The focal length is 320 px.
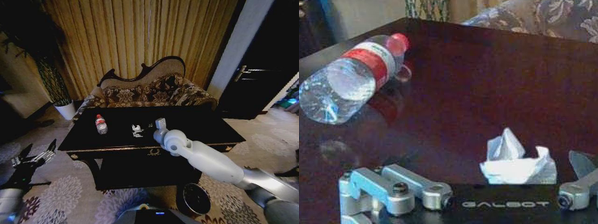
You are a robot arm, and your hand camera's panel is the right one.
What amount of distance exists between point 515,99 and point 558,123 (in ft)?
0.217

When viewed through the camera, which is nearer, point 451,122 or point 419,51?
point 451,122

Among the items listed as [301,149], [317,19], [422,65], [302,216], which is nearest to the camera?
[302,216]

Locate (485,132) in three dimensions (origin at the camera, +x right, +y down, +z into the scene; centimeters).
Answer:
(4.0, 2.2, 33.4)

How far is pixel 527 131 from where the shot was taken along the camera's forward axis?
326mm

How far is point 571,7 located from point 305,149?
127.9 centimetres

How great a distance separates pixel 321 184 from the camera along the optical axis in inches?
12.00

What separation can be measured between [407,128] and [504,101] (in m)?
0.117

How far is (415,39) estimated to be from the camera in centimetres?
59.8

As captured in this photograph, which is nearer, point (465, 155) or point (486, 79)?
point (465, 155)

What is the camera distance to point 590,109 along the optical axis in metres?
0.339

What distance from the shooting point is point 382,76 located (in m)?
0.404

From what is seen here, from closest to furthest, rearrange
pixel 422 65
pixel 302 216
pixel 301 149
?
pixel 302 216, pixel 301 149, pixel 422 65

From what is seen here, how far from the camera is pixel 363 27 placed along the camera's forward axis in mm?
2650

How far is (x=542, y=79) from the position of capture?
40.8 cm

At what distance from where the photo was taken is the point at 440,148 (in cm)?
32.3

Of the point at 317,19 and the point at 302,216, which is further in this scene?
the point at 317,19

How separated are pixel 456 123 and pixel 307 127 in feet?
0.583

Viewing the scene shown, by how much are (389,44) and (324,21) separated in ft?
7.248

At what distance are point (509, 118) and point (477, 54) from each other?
18.1 centimetres

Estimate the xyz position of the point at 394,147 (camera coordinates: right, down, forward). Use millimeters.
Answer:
(-54, 36, 334)

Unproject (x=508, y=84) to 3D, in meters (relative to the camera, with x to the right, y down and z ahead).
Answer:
(0.079, -0.036, 0.410)

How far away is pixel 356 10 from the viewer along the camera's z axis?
257.6cm
